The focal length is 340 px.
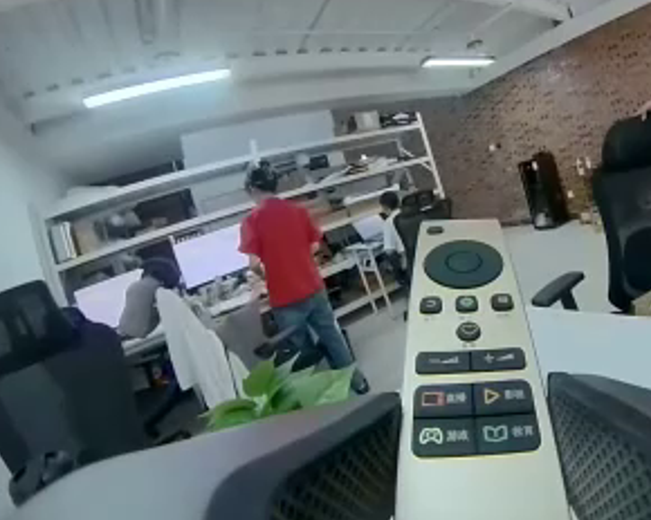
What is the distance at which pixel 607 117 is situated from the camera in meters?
2.925

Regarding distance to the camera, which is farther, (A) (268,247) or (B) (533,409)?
(A) (268,247)

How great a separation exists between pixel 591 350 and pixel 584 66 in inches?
175.61

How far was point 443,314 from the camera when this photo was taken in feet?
0.365

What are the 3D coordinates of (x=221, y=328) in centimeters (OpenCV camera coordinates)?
(-45.2, 29.2, 155.7)

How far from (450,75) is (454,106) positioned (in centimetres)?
74.1

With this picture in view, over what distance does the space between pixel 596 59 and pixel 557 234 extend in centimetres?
240.5

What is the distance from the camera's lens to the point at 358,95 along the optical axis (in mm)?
4023

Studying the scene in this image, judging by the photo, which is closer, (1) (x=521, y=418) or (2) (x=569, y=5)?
(1) (x=521, y=418)

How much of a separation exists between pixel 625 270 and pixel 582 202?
12.417ft

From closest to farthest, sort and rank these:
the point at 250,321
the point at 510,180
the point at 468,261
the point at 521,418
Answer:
the point at 521,418
the point at 468,261
the point at 250,321
the point at 510,180

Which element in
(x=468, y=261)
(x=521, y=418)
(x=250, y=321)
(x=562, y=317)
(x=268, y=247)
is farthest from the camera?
(x=268, y=247)

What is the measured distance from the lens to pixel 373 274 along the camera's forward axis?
11.473 feet

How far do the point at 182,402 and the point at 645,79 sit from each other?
5.783 meters

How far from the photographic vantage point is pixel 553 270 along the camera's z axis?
2712mm

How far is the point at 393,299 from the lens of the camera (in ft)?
12.172

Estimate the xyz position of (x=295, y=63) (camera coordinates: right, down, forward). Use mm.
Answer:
(-443, -2038, 3404)

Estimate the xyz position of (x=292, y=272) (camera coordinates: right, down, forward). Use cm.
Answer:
(-18.9, 7.2, 208.5)

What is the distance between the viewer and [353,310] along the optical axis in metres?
3.884

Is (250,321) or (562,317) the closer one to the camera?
(562,317)

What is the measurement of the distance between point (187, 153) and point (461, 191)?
14.284ft

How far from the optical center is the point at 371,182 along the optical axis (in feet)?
13.046

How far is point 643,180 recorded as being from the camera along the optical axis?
74.5 cm
